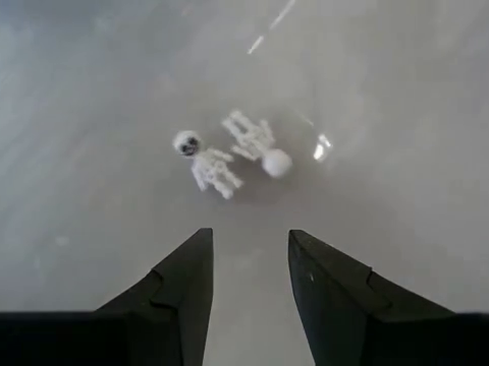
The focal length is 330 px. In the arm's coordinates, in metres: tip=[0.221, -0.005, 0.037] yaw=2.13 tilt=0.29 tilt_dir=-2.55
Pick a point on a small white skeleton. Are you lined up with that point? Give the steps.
Small white skeleton: pixel (211, 171)
Spot straight below the gripper: (244, 220)
Gap right in the picture ≈ -0.015 m
Gap up in the picture ≈ 0.023 m
Picture right, in the arm's axes = (cos(yaw), sin(yaw)) = (cos(2.13), sin(2.13)) = (-0.531, 0.848)
Picture up, in the arm's axes = (-sin(yaw), cos(yaw)) = (-0.848, -0.531)
Move = gap right · picture right + gap up · picture up = -0.015 · (-0.531, 0.848) + 0.023 · (-0.848, -0.531) = (-0.012, -0.025) m
New position = tip + move = (0.221, -0.005) + (-0.012, -0.025) = (0.209, -0.030) m
Distance to move = √((-0.012)² + (-0.025)²) = 0.028 m
Lined up (within 0.02 m)? 0.028 ≥ 0.02, so no
